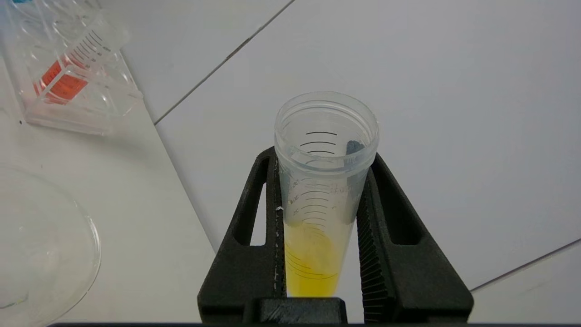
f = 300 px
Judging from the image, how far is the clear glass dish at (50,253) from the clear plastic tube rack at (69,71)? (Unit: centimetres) 15.6 cm.
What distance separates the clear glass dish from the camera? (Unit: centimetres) 22.9 cm.
